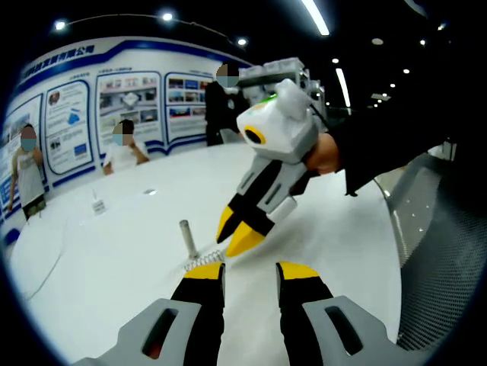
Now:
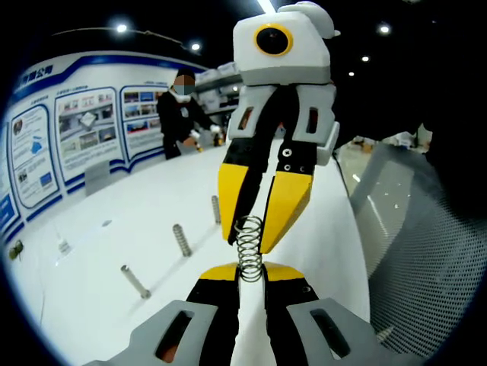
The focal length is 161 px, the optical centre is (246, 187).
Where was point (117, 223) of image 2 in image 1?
[160, 192]
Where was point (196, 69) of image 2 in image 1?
[241, 64]
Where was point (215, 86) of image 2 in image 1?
[259, 83]
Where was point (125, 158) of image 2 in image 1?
[164, 140]
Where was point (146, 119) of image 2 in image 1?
[189, 106]
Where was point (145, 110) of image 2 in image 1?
[189, 98]
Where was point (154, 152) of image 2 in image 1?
[195, 139]
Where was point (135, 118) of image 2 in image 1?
[178, 104]
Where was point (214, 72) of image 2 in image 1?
[260, 68]
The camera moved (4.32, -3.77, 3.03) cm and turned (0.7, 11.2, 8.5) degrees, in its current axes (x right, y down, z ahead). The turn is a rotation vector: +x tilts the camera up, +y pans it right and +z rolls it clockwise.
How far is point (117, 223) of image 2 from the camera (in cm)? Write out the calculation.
Match in image 1: (160, 192)
Lens distortion: too large to triangulate
Depth ≈ 33.4 cm
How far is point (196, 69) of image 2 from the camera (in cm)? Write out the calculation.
Match in image 1: (241, 64)
Lens distortion: too large to triangulate
Depth ≈ 264.1 cm
